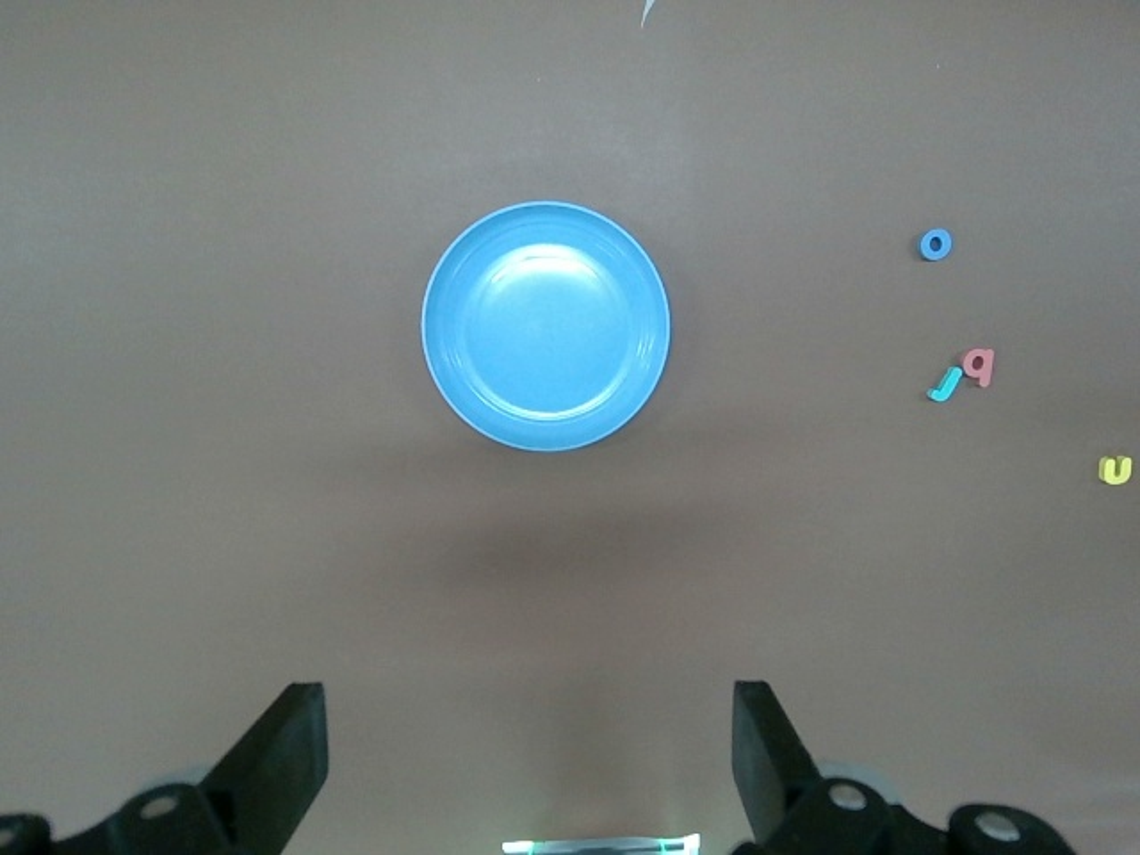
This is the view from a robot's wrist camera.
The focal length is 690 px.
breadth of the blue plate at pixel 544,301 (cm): 19.7
